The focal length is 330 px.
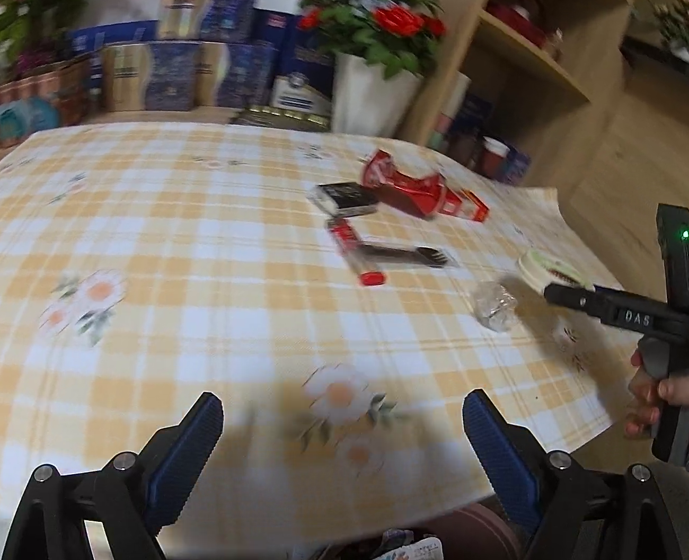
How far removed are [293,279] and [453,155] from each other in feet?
2.16

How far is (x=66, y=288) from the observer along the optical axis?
167 mm

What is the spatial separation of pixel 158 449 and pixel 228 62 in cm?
77.8

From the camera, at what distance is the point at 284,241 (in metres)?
0.27

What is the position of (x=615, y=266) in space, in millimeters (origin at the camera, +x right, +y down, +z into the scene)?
(707, -51, 634)

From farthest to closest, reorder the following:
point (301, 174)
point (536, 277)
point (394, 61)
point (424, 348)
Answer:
point (394, 61) > point (301, 174) > point (536, 277) > point (424, 348)

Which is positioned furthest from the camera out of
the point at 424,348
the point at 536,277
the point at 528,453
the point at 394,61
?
the point at 394,61

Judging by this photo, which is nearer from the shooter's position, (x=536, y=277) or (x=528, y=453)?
(x=528, y=453)

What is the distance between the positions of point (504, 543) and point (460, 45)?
78.3cm

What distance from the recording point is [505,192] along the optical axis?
0.68 m

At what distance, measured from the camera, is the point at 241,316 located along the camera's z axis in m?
0.20

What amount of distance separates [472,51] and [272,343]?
1022 mm

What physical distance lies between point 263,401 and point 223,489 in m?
0.05

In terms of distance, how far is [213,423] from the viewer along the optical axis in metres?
0.10

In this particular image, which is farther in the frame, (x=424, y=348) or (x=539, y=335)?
(x=539, y=335)

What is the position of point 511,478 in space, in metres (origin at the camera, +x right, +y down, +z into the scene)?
(0.045, 0.052, 0.067)

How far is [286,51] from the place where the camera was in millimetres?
643

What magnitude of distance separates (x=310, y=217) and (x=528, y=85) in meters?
0.93

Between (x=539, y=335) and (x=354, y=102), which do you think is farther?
(x=354, y=102)

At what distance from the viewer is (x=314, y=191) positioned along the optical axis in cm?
34.9

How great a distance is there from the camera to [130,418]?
128 mm

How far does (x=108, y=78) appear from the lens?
48.8 centimetres

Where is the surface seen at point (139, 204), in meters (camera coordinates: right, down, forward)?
(-0.191, -0.074, 0.257)
